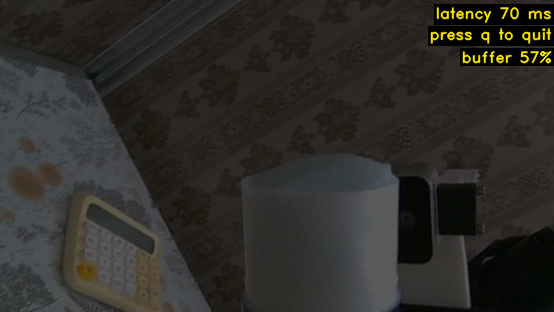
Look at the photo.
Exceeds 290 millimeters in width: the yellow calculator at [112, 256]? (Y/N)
N
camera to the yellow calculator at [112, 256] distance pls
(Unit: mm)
505 millimeters
